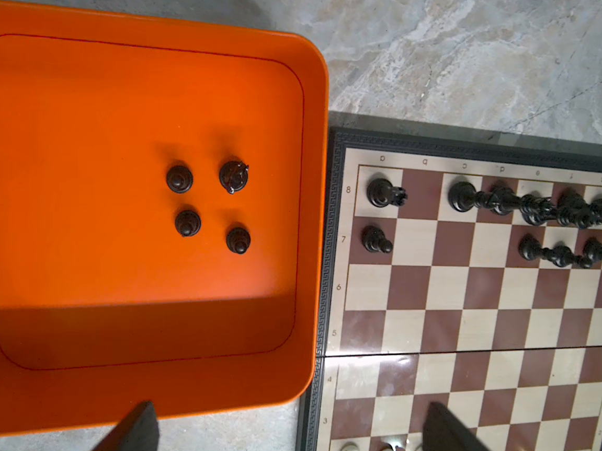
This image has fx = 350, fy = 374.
Relative to the camera, point 416,175 sits at a depth of 24.0 cm.
Measured from the camera, point 248,404 sits behind point 459,445 by 11.4 cm.
The distance between the lens and point 339,19 is 22.5 cm.
Point 110,285 appears at a camera distance of 21.6 cm.
Depth-wise, of point 582,20 and point 321,17, the nearer is point 321,17.
